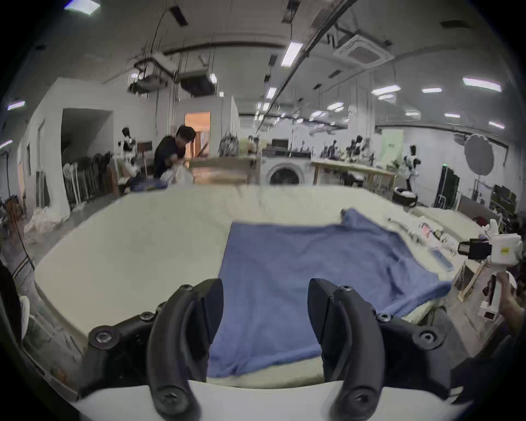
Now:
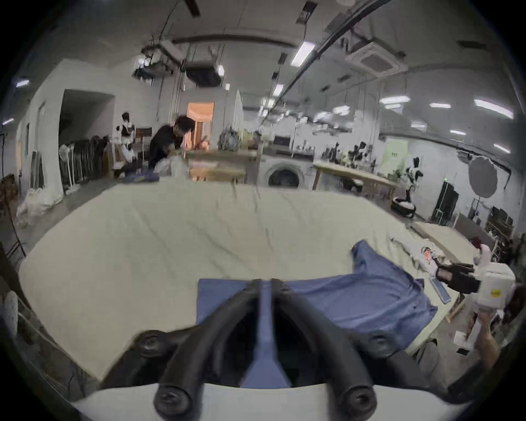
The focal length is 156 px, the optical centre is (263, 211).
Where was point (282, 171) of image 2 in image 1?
[282, 171]
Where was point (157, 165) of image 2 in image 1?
[162, 175]
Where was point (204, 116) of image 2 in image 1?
[201, 126]
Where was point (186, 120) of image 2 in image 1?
[187, 128]
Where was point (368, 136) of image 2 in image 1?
[364, 129]
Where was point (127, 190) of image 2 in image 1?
[138, 197]
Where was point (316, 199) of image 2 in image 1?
[315, 192]
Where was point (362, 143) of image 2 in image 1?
[359, 137]
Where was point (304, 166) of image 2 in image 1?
[303, 164]
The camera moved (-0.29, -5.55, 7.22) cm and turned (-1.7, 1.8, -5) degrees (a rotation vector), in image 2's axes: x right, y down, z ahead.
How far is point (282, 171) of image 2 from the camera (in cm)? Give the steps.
In image 1: (282, 171)
Lens distortion: small
With the camera's turn undone = (282, 171) rotated by (1.7, -1.8, 5) degrees = (281, 168)
Shift in y = 168 − 171 = -3 px, too small to triangulate
Estimated depth ≈ 164.3 cm
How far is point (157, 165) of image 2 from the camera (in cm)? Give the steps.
In image 1: (162, 175)
Lens distortion: too large to triangulate
Estimated depth ≈ 144.8 cm
